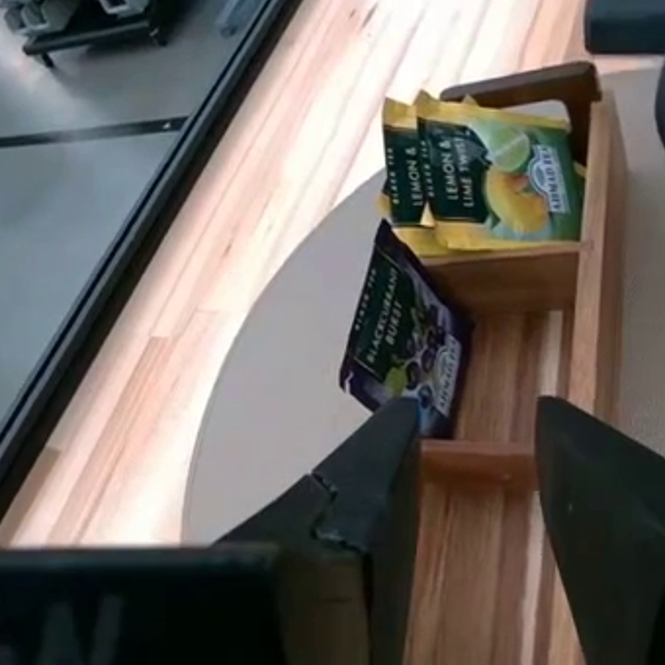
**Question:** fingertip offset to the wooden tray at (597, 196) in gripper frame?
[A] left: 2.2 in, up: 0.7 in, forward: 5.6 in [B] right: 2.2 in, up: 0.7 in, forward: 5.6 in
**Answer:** B

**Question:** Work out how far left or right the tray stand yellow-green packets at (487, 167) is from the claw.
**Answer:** right: 0.6 in

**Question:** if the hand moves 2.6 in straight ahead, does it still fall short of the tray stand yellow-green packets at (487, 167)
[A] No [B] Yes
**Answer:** B

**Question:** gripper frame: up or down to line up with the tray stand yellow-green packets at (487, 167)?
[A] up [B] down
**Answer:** A

